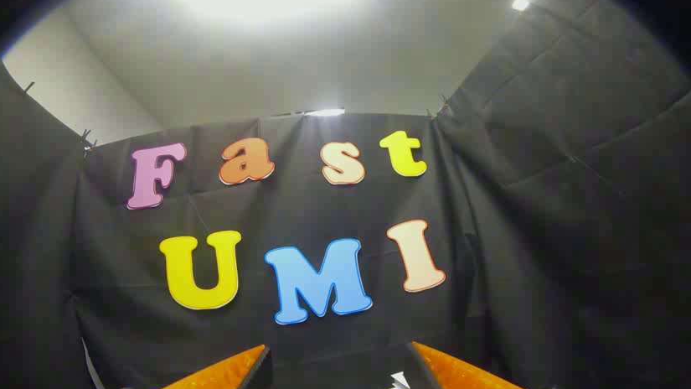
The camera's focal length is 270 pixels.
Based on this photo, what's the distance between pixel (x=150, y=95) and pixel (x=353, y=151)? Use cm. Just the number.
194.8
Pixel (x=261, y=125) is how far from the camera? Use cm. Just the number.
114.7
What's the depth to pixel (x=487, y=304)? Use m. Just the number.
0.804
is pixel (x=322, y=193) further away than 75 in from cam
no
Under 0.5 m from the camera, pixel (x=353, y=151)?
no
